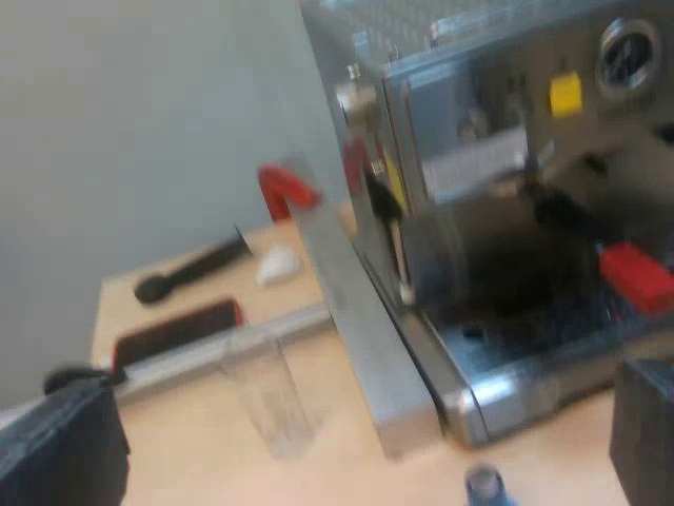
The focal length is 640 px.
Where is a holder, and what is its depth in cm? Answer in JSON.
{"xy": [621, 267], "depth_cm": 37.5}
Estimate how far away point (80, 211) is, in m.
0.94
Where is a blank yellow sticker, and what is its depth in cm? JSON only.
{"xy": [565, 94], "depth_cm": 39.1}
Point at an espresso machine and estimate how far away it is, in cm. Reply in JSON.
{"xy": [494, 159], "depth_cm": 40.6}
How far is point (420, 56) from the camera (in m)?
0.36
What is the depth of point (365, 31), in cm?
42.3
